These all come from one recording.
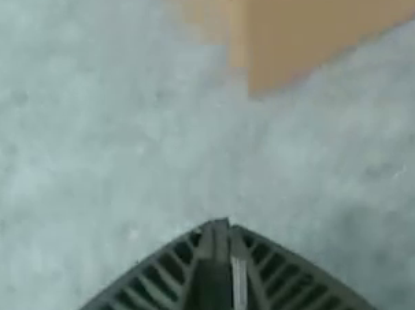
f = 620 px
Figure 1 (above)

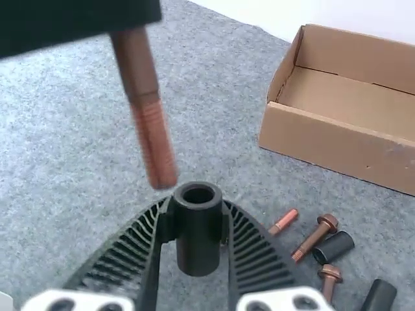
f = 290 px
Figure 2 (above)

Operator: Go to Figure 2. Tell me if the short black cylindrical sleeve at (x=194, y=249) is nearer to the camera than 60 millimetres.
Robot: no
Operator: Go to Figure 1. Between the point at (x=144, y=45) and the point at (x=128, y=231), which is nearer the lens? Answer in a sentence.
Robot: Of the point at (x=144, y=45) and the point at (x=128, y=231), the one nearer the lens is the point at (x=128, y=231).
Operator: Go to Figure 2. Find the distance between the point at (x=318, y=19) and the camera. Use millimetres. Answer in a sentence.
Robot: The point at (x=318, y=19) lies at roughly 456 millimetres from the camera.
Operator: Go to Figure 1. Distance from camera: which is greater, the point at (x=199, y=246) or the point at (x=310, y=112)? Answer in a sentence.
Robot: Depth comparison of the point at (x=199, y=246) and the point at (x=310, y=112): the farther is the point at (x=310, y=112).
